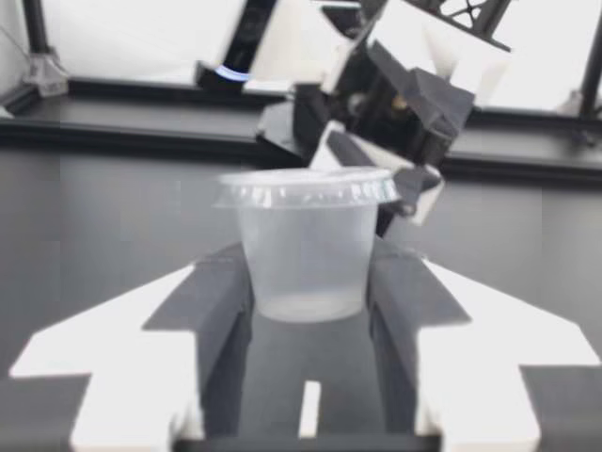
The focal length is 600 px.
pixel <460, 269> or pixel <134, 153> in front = pixel <460, 269>
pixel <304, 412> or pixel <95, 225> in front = pixel <304, 412>
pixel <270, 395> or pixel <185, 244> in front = pixel <270, 395>
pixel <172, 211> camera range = 55.0 centimetres
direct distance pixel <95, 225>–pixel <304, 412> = 27.7 centimetres
